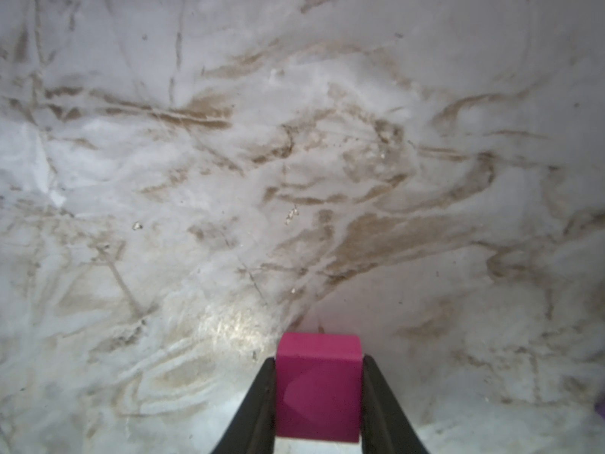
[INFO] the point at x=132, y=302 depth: 4.4 inches.
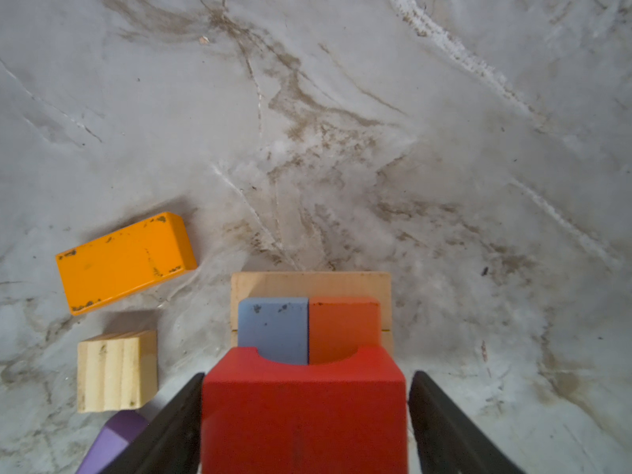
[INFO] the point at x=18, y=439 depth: 5.2 inches.
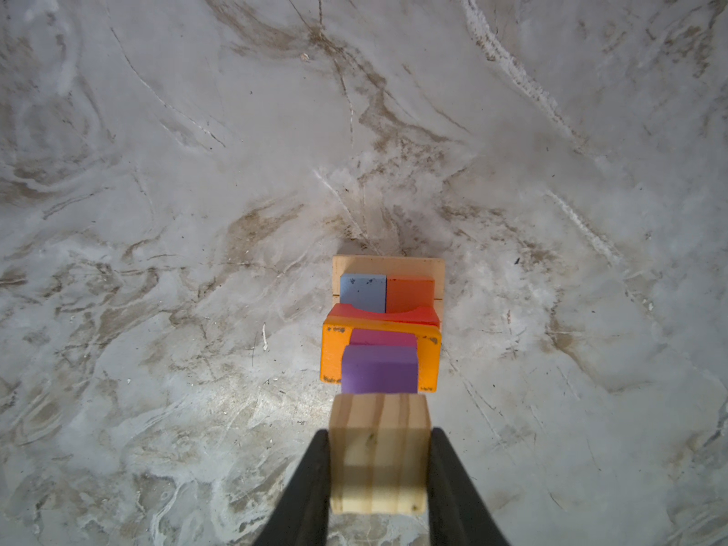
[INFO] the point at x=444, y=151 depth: 8.0 inches.
